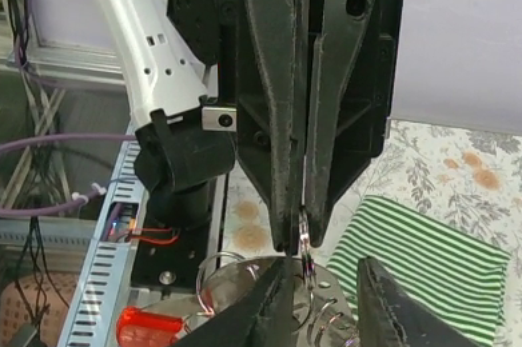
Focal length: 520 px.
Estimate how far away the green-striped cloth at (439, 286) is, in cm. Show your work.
Physical size ≈ 19.2 cm
Edge pixels: (337, 241), (501, 313)
Apparent size = √((501 − 337)² + (313 − 241)²) = 179 px
Distance = focal length × physical size / apparent size = 520 × 19.2 / 179 = 55.8 cm
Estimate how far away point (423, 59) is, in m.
0.801
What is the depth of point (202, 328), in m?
0.093
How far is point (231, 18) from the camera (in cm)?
19.6
